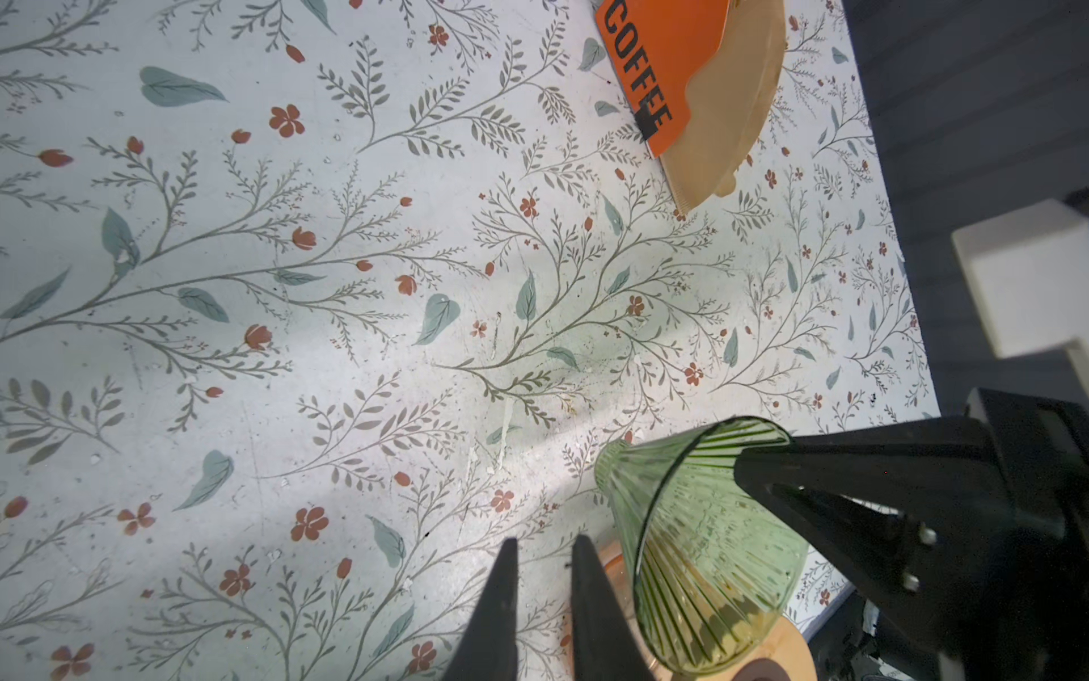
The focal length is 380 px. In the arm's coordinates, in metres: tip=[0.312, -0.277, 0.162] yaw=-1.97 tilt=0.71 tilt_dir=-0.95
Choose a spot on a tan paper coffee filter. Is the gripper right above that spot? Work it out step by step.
Tan paper coffee filter: at (736, 118)
Going straight down, the gripper lands at: (439, 463)
Gap right in the image ≈ 0.171 m
Gap up in the image ≈ 0.202 m
Image right, in the arm's axes = (cos(yaw), sin(yaw)) = (cos(-1.97), sin(-1.97)) = (-0.389, -0.921)
Image up, in the arm's axes = (-sin(yaw), cos(yaw)) = (0.921, -0.389)
Move = gap right · image right + gap up · image up = 0.171 · (-0.389, -0.921) + 0.202 · (0.921, -0.389) = (0.120, -0.236) m
Goal = tip + move = (0.312, -0.277) + (0.120, -0.236) = (0.432, -0.513) m
Length of the move = √(0.120² + (-0.236)²) = 0.265 m
Lined up (within 0.02 m)? 0.265 ≥ 0.02, so no
